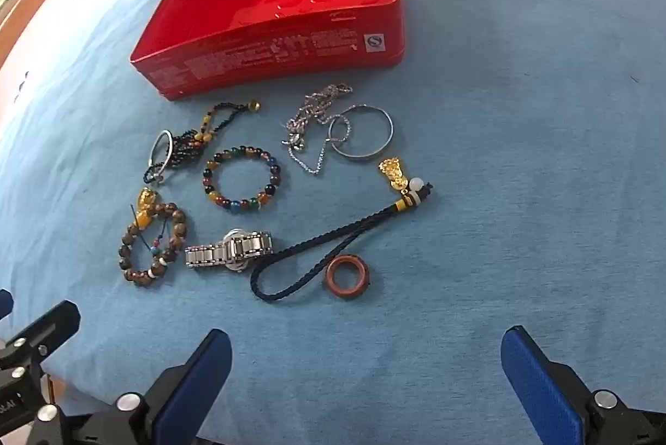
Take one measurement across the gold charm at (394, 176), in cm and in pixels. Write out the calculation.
Physical size ~ 2.6 cm
Endpoints: (387, 158), (400, 191)
Apparent size = sqrt((400 - 387)**2 + (191 - 158)**2) = 35 px
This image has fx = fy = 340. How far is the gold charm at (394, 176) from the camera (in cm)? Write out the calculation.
Distance = focal length * physical size / apparent size = 340 * 2.6 / 35 = 25.3 cm
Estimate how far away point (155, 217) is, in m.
0.253
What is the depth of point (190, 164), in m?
0.260
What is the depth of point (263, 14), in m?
0.295
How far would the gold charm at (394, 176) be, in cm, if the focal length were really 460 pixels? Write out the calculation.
Distance = focal length * physical size / apparent size = 460 * 2.6 / 35 = 34.2 cm
